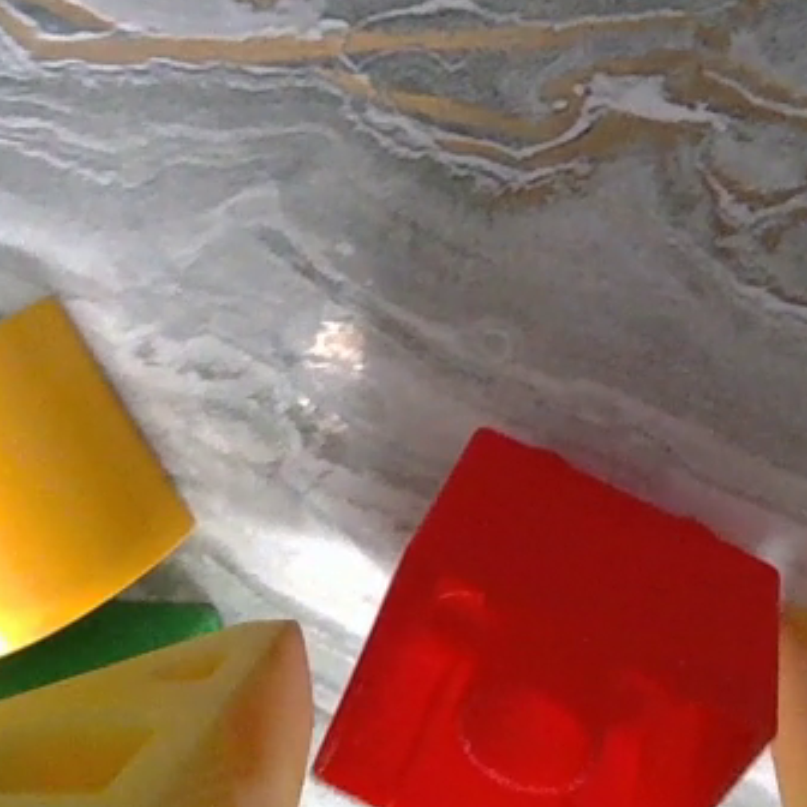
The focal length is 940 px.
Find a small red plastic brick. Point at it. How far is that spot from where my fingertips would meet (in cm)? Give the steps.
Where the fingertips would meet: pixel (539, 661), depth ≈ 9.3 cm
Small red plastic brick: pixel (560, 695), depth ≈ 7.7 cm
Ahead = object depth - fingertip depth = 7.7 - 9.3 = -1.6 cm
Right of the fingertips ≈ 0.2 cm
Down from the fingertips ≈ -0.3 cm
Distance = sqrt(ahead^2 + right^2 + down^2) = sqrt((-1.6)^2 + 0.2^2 + (-0.3)^2) = 1.6 cm
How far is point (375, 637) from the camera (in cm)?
7.9
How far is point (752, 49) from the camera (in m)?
0.075
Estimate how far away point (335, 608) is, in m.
0.111
